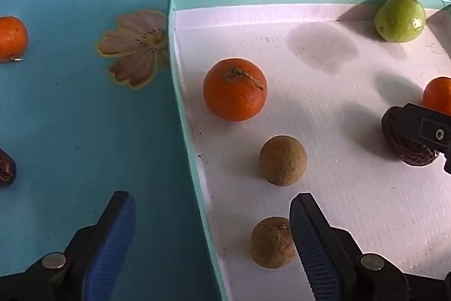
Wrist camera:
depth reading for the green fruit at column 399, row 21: 22.0 centimeters
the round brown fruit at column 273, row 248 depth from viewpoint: 13.7 centimeters
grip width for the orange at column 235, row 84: 3.5 centimeters
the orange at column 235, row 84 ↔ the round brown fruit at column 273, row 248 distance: 8.5 centimeters
